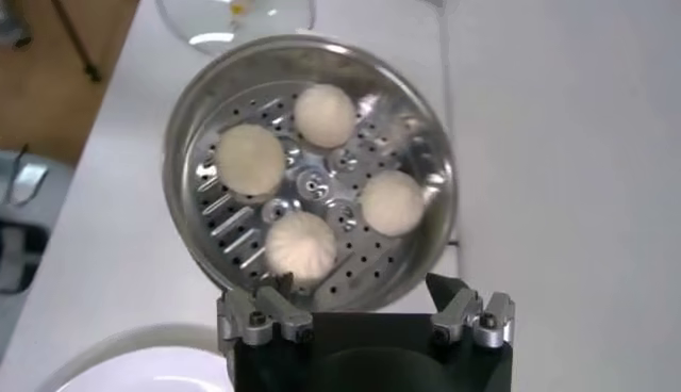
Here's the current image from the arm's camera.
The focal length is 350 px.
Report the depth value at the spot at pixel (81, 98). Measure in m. I'd estimate 1.282 meters.
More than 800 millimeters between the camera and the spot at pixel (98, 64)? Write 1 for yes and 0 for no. 1
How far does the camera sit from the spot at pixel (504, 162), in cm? Approximately 66.4 centimeters.
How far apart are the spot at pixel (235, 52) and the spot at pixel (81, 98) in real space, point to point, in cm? Straight line: 129.1 centimeters.
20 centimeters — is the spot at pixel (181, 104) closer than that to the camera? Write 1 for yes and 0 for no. 0
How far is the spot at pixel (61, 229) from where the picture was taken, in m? About 0.457 meters from the camera.
